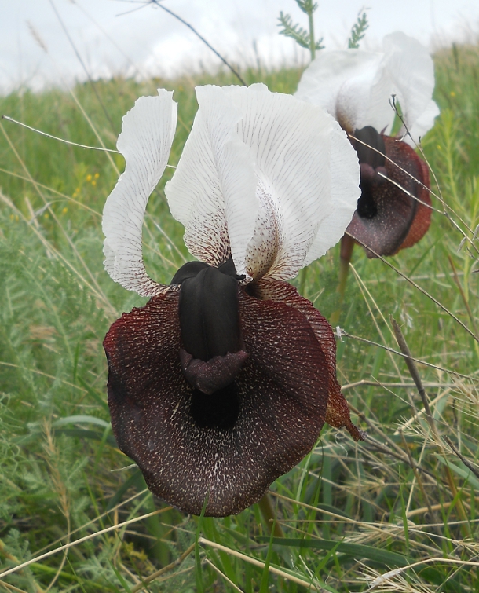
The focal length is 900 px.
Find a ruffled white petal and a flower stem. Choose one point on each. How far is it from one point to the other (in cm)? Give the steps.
Ruffled white petal: at (137, 189), depth: about 29.0 cm
Flower stem: at (342, 274), depth: about 46.6 cm
Offset across the image: about 8.9 cm
Depth offset = 46.6 - 29.0 = 17.6 cm
Distance = sqrt(offset across the image^2 + depth offset^2) = sqrt(8.9^2 + 17.6^2) = 19.7 cm
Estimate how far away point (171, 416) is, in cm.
27.9
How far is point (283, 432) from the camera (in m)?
0.276
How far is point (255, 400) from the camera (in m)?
0.281
